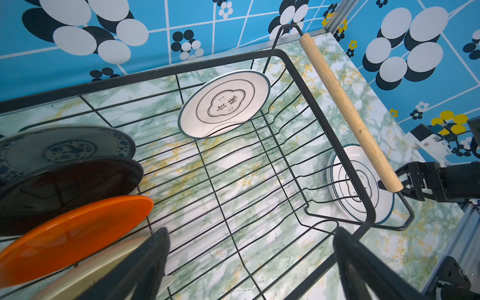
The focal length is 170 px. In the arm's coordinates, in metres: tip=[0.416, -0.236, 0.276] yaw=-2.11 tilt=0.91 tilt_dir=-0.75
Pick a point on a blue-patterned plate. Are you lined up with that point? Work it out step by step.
Blue-patterned plate: at (65, 148)
Going straight down, the gripper lands at: (214, 223)
Error right in the image ~ -0.207 m
Error up in the image ~ 0.091 m
Image right, in the arm's axes = (cos(yaw), sin(yaw)) = (cos(-2.11), sin(-2.11)) = (-0.513, -0.858)
Image up, in the arm's axes = (-sin(yaw), cos(yaw)) = (0.858, -0.513)
Move = error right * image right + error up * image up = -0.207 * (-0.513, -0.858) + 0.091 * (0.858, -0.513) = (0.184, 0.131) m
Goal = tip + move = (0.416, -0.236) + (0.184, 0.131) = (0.600, -0.105) m
Length of the move = sqrt(0.184**2 + 0.131**2) = 0.226 m
Lined up (within 0.02 m)? 0.226 >= 0.02, so no
